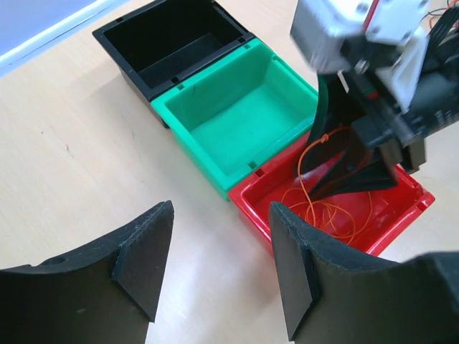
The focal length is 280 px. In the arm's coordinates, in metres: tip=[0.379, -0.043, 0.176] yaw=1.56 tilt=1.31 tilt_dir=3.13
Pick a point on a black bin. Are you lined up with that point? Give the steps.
Black bin: pixel (166, 41)
Spot straight below the gripper: (227, 254)
Offset right in the picture ≈ -0.082 m
Offset up in the picture ≈ 0.275 m
Picture right, in the arm's axes = (cos(yaw), sin(yaw)) = (cos(1.56), sin(1.56)) = (0.011, 1.000)
Picture up, in the arm's axes = (-sin(yaw), cos(yaw)) = (-1.000, 0.011)
Move = offset right * picture right + offset up * picture up = -0.082 * (0.011, 1.000) + 0.275 * (-1.000, 0.011) = (-0.276, -0.079) m
Target = tip + move = (0.379, -0.043) + (-0.276, -0.079) = (0.103, -0.122) m
Distance to move = sqrt((-0.276)^2 + (-0.079)^2) = 0.287 m
Lined up (within 0.02 m)? 0.287 >= 0.02, so no
